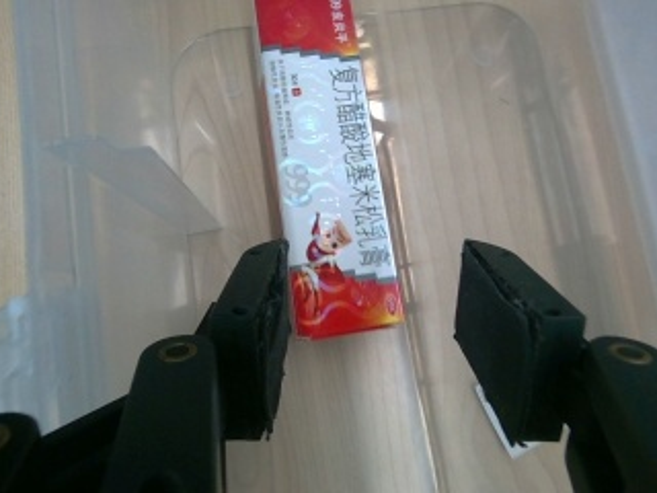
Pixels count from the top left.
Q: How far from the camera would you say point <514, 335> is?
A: Depth: 0.076 meters.
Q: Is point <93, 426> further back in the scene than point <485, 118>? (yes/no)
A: no
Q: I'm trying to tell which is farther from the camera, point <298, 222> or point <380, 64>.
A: That would be point <380, 64>.
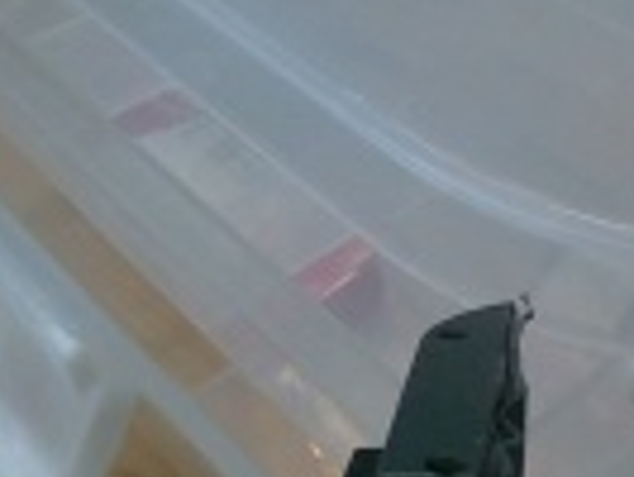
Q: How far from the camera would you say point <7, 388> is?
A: Depth: 0.261 meters.
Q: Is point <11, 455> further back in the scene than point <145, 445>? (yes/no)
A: no
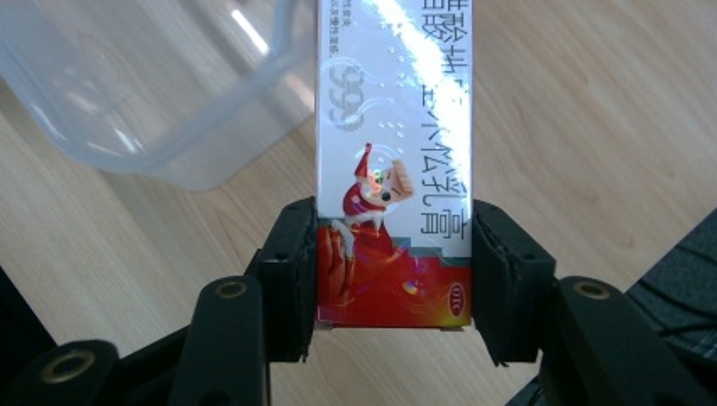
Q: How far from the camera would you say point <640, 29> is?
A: Depth: 0.294 meters.
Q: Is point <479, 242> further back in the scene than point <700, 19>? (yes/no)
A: no
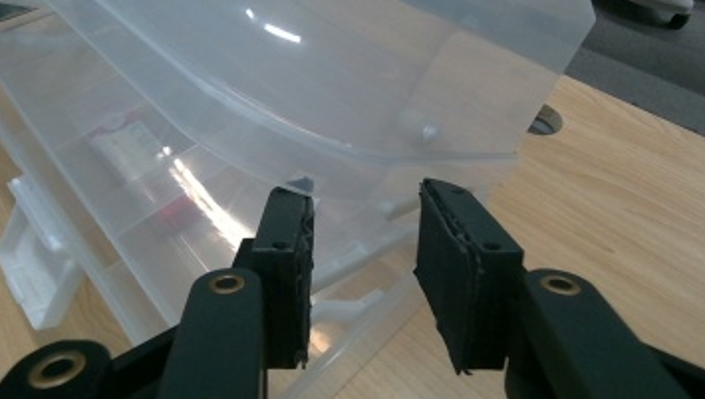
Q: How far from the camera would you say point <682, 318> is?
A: Depth: 0.301 meters.
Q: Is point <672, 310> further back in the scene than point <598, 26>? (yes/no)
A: no
